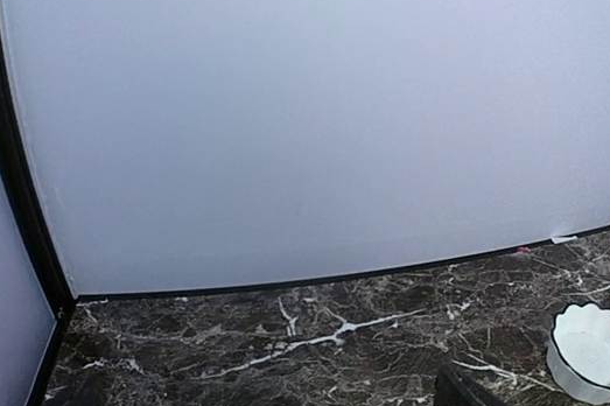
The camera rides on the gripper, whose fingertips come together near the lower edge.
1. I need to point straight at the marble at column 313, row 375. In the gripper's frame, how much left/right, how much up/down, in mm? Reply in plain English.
Shift 52 mm right and 253 mm down.
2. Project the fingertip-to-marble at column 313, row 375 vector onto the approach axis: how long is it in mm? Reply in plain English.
218 mm forward.
